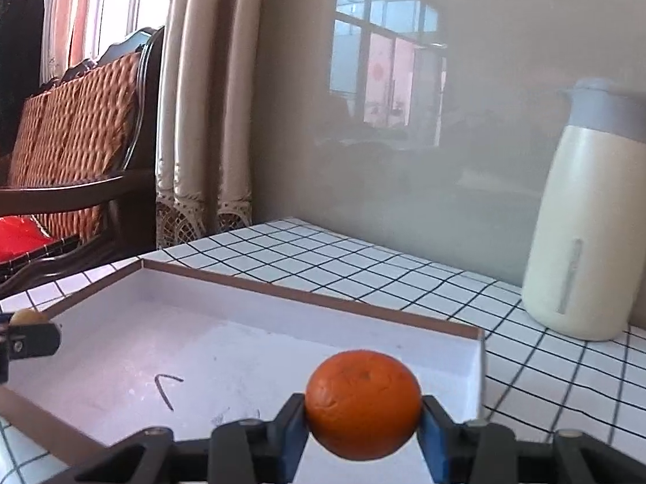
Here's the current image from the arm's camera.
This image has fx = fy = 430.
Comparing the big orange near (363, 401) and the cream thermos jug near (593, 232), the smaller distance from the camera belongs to the big orange.
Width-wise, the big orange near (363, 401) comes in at 3.5 cm.
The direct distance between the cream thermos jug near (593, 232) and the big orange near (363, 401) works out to 35.0 cm.
